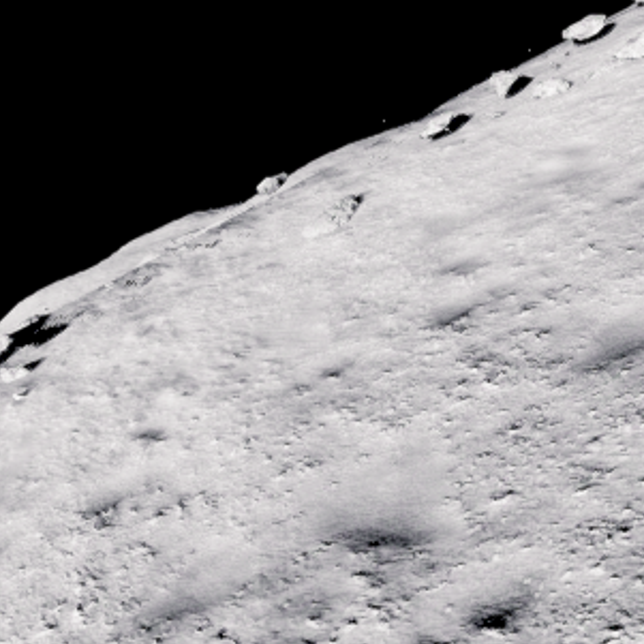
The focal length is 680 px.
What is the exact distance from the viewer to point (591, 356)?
221 inches

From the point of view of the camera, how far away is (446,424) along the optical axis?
19.1 ft

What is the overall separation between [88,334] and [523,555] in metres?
9.84

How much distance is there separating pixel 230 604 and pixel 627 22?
42.1 feet

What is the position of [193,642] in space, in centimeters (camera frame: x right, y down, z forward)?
(-92, 229, 467)

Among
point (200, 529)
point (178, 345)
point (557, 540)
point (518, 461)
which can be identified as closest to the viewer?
point (557, 540)

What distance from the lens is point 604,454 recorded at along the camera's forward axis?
4339mm

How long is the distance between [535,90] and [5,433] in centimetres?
965

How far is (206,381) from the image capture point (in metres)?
8.59

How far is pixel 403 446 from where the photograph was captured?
584 cm

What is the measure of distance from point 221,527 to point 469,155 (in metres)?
7.64

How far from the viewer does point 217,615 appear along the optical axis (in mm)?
4847

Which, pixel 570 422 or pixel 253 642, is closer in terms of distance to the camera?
pixel 253 642

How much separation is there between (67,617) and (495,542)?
12.8 ft

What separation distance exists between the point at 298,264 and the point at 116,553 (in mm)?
5679

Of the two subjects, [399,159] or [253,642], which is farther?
[399,159]

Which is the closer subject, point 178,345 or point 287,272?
point 178,345

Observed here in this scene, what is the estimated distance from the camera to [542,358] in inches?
236

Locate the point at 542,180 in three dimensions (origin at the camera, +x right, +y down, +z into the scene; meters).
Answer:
(2.91, -1.77, 9.19)

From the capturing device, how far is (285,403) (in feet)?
24.0

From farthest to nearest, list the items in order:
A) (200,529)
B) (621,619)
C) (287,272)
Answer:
(287,272) → (200,529) → (621,619)

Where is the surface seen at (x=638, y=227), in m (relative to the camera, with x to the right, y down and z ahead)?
(3.28, -0.94, 7.07)

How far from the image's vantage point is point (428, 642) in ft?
11.7
